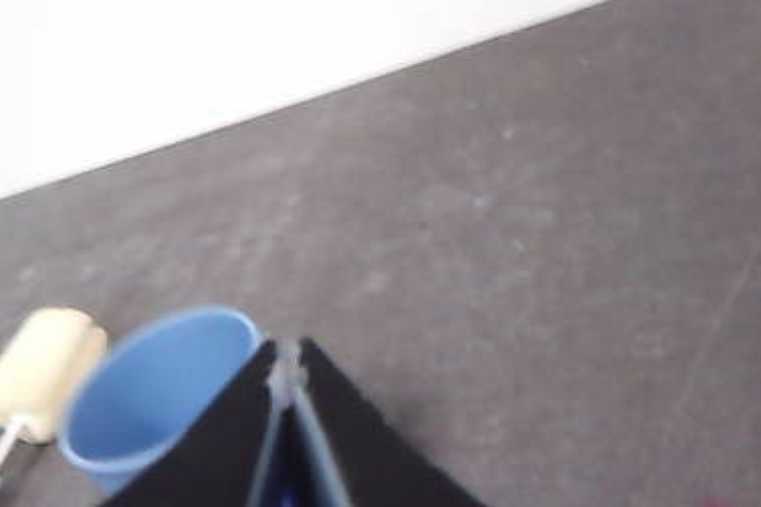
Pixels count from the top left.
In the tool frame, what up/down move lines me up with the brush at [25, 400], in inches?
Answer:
Down: 9.0 in
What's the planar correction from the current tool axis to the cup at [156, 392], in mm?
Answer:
Left: 53 mm, down: 139 mm
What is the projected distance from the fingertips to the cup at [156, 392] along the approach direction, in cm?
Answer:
Around 19.9 cm
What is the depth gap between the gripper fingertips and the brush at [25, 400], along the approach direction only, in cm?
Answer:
Around 32.4 cm
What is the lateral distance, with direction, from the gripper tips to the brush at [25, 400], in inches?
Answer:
Left: 5.9 in
